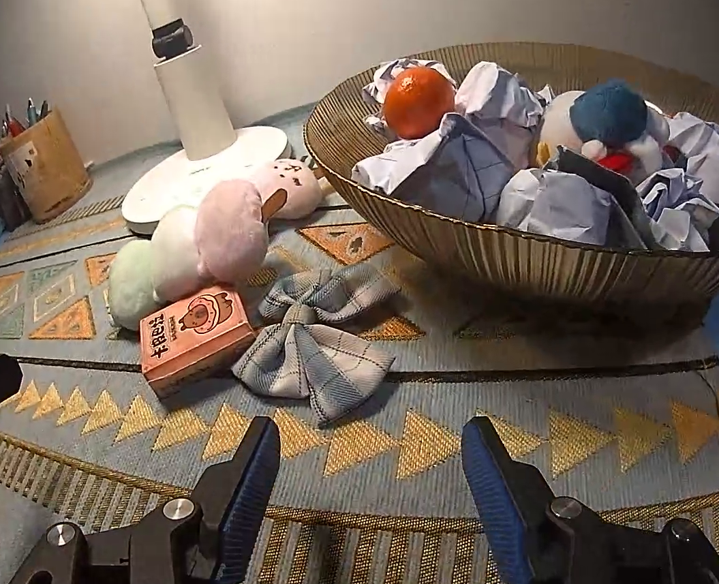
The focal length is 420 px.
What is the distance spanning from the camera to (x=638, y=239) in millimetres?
132

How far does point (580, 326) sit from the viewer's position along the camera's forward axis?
16.6 centimetres

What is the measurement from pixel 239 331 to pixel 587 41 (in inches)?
14.73

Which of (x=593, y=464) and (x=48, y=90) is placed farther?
(x=48, y=90)

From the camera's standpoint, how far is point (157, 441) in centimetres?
16.4

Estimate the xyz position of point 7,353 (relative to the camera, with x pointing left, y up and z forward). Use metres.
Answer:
(0.276, -0.042, 0.241)

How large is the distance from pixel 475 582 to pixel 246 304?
0.558ft

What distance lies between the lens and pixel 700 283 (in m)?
0.095

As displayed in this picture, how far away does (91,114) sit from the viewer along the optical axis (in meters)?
0.414

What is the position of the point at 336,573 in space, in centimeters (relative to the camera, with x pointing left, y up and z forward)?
(0.8, -9.0, 11.4)

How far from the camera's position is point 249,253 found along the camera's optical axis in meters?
0.189

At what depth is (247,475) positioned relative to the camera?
88 millimetres

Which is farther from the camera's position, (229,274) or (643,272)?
(229,274)

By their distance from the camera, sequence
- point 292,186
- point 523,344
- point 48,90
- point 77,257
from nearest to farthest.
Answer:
point 523,344 < point 292,186 < point 77,257 < point 48,90

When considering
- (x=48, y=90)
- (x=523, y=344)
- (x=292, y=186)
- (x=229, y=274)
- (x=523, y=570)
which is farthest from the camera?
(x=48, y=90)

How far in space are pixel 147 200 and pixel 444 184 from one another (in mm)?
268

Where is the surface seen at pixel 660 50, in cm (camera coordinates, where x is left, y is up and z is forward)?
(-27.7, 23.4, 26.9)

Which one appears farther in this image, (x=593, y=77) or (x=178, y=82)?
(x=178, y=82)

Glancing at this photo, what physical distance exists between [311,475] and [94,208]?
0.404m

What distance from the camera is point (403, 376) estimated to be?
0.167 metres

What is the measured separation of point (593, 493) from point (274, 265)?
0.196 meters

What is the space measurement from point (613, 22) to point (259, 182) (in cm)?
33.8

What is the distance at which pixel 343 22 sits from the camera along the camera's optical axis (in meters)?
0.326
